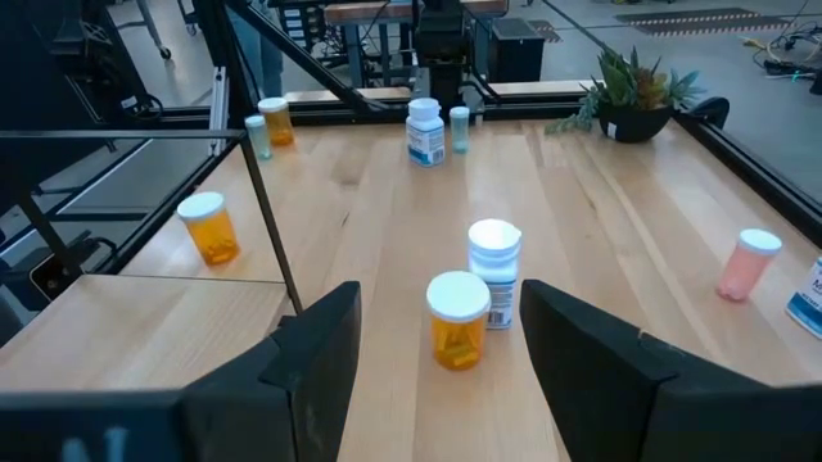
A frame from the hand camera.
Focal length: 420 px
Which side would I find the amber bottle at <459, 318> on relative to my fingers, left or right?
right
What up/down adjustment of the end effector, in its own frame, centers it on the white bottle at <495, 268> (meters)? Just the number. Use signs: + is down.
0.081
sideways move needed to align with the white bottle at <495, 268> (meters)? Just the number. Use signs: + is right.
0.052
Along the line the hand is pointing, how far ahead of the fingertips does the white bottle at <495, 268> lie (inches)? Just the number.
7.4
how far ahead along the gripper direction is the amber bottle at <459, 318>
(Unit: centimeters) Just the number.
14.6
